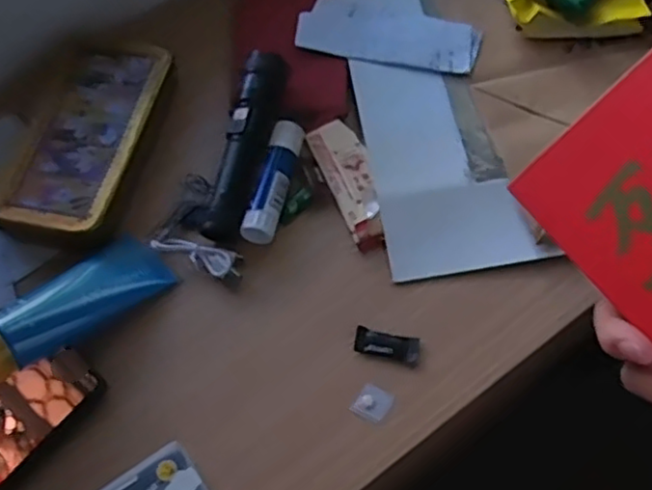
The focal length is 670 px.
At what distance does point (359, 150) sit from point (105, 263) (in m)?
0.207

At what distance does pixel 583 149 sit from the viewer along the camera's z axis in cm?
29.8

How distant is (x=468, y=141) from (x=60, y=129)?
1.042 ft

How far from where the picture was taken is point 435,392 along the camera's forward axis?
0.439 metres

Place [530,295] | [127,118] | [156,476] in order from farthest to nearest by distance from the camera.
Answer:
[127,118], [530,295], [156,476]

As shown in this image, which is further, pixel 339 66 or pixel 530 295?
pixel 339 66

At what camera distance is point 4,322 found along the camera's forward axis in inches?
16.42

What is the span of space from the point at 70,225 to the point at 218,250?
106 millimetres

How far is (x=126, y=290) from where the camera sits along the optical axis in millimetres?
468

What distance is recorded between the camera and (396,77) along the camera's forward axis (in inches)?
21.49

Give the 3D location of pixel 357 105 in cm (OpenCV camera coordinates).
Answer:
(2.5, -11.2, 53.7)

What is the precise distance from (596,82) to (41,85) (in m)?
0.458

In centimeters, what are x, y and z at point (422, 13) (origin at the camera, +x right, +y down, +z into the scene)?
(8.4, -20.2, 57.8)

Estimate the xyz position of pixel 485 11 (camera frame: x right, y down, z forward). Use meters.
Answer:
(0.137, -0.201, 0.572)

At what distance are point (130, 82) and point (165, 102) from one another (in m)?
0.043

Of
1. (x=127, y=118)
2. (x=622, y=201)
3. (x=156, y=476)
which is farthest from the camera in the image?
(x=127, y=118)

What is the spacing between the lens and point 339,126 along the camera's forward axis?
0.529 m

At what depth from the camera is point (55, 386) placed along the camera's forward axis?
17.33 inches

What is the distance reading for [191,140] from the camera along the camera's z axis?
0.548 meters

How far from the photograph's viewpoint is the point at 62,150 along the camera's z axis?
0.507m

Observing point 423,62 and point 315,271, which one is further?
point 423,62

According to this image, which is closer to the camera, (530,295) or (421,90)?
(530,295)

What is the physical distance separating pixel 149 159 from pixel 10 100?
138 mm
